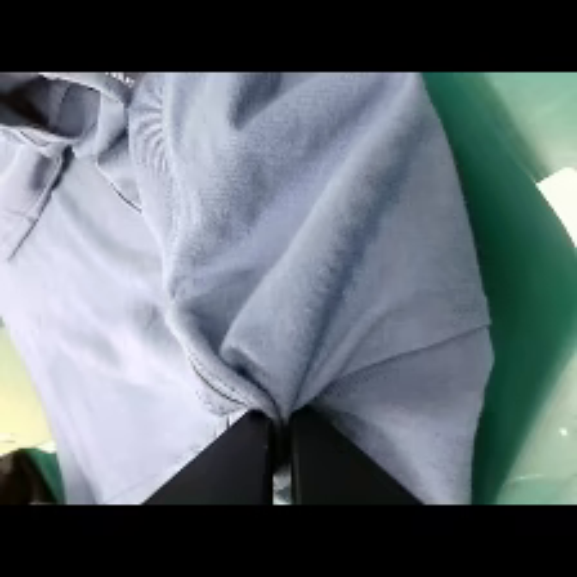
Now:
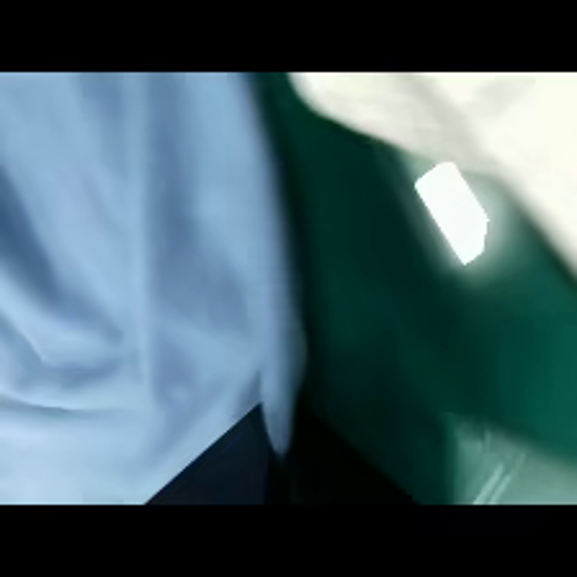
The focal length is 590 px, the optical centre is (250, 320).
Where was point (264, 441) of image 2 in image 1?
on the gripper
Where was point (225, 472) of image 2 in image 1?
on the gripper
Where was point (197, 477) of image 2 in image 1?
on the gripper
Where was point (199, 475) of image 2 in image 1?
on the gripper
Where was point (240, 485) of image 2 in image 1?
on the gripper
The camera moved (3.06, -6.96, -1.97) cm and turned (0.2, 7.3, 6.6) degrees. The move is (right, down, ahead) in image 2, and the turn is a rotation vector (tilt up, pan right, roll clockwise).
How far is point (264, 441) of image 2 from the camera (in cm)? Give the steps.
Same point in image 1: it moves with the camera, so can't triangulate
Estimated depth ≈ 13.3 cm
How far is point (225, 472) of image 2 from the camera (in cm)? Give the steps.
Same point in image 1: it moves with the camera, so can't triangulate
Estimated depth ≈ 11.7 cm
